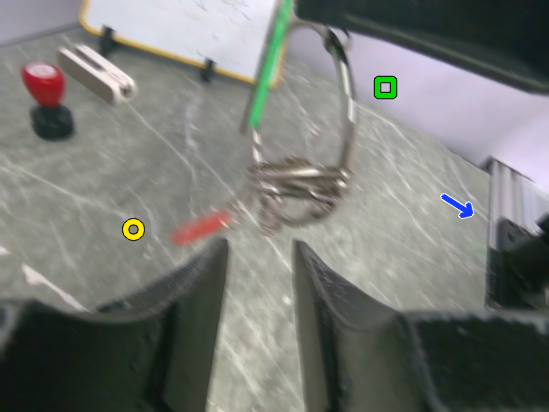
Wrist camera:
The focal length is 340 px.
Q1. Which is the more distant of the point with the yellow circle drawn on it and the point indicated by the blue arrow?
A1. the point indicated by the blue arrow

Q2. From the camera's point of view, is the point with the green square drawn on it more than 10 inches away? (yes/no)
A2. yes

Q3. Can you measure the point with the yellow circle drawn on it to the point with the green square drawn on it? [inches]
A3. about 23.2 inches

